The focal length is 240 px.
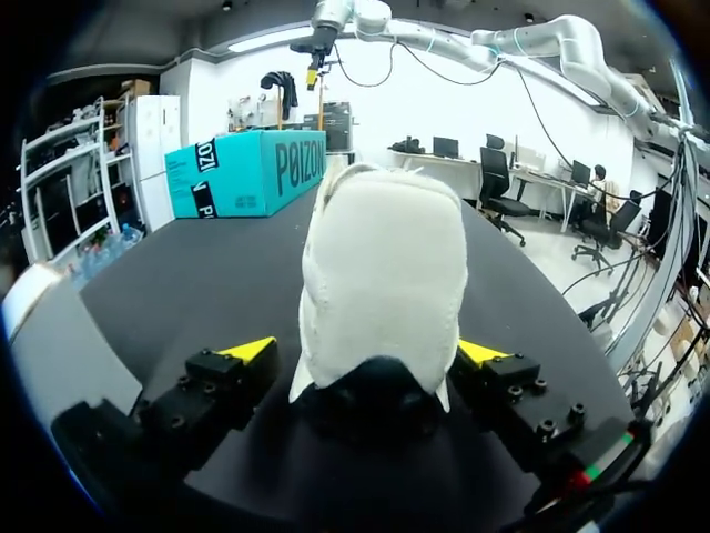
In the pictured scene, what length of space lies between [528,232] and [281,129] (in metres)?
3.33

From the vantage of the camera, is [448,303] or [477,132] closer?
[448,303]

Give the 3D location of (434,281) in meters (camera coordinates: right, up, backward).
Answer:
(0.020, -0.006, -0.061)

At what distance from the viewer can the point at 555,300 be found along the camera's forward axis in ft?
0.65

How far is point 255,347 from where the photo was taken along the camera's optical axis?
88 millimetres

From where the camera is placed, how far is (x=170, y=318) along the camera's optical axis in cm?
16.3

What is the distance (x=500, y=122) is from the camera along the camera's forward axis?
247.3cm

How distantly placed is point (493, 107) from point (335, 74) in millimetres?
2250

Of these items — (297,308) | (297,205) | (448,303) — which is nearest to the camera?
(448,303)

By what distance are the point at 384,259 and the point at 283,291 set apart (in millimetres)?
173

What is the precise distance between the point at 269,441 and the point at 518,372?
125mm

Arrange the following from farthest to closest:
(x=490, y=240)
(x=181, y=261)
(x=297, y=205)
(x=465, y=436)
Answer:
(x=297, y=205) > (x=490, y=240) > (x=181, y=261) > (x=465, y=436)

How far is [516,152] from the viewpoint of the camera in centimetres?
246.3

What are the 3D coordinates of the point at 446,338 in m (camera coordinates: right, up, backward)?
(0.026, -0.024, -0.066)

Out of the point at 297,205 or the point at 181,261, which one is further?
the point at 297,205

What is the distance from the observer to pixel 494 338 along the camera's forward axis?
16.0 centimetres

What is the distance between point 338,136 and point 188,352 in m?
2.89

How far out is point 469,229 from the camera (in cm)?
36.8

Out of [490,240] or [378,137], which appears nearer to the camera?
[490,240]

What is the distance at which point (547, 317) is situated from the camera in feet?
0.57

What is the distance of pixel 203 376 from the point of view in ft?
0.20

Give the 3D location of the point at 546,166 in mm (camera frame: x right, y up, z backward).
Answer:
(2963, 1510, -2608)

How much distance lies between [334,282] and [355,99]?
3317 millimetres
